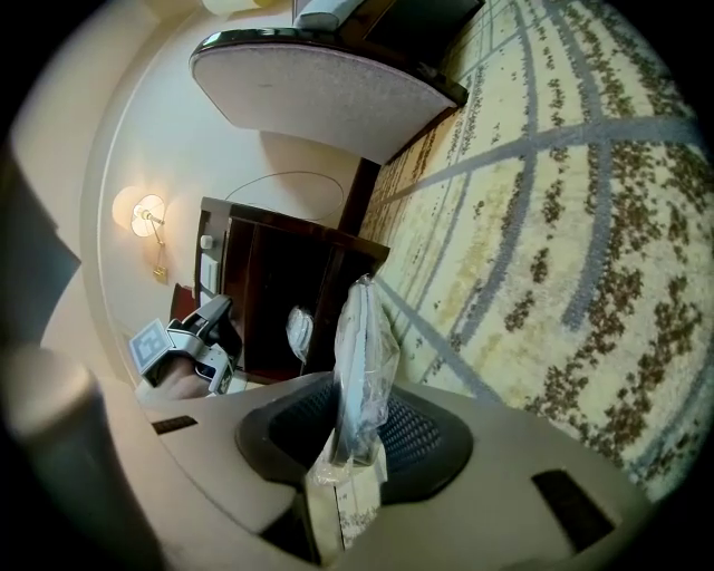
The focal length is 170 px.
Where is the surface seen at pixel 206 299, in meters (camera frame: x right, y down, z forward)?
(-0.432, 0.028, 0.391)

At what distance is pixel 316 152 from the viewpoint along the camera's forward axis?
2.297ft

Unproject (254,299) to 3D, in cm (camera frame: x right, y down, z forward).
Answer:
(-26.8, 2.5, 40.2)

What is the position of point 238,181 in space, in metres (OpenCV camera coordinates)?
(-0.614, -0.561, 0.675)

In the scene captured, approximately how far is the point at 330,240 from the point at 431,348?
11.45 inches

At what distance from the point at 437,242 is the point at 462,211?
5.3 cm

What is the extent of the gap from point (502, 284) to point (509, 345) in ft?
0.162

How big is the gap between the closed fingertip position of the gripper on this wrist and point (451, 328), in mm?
117

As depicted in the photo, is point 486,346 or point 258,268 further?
point 258,268

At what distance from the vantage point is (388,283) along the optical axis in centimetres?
34.0

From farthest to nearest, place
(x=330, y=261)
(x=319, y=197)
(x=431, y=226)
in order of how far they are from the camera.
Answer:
(x=319, y=197) → (x=330, y=261) → (x=431, y=226)

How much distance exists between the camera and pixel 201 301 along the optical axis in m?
0.404

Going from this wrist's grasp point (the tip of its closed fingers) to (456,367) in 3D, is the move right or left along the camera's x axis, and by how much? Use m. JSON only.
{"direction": "right", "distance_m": 0.100}

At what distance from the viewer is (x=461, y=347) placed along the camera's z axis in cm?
14.0

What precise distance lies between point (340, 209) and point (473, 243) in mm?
786

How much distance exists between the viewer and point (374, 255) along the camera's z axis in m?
0.388

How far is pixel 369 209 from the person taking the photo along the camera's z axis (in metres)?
0.739

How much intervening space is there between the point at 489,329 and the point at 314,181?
0.918 metres

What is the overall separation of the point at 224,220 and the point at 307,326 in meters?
0.333

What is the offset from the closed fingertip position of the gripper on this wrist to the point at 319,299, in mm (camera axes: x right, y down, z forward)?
(-87, -29, 307)

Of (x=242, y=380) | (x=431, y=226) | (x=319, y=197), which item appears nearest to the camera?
(x=431, y=226)

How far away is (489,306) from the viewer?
0.123 meters

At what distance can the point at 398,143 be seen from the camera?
40.8cm

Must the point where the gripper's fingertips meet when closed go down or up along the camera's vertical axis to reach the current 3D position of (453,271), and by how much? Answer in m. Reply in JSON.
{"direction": "up", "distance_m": 0.074}

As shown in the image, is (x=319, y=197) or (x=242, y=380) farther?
(x=319, y=197)

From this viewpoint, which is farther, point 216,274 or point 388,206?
point 388,206

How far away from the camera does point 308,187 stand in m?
0.756
